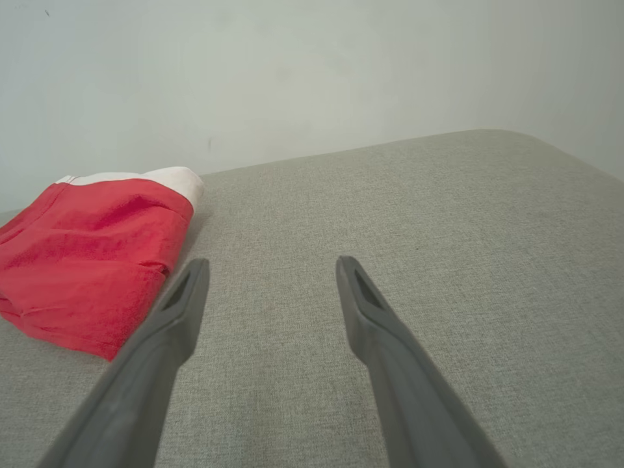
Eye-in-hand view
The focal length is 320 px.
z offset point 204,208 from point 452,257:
102 mm
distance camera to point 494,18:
527 mm
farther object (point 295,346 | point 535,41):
Point 535,41
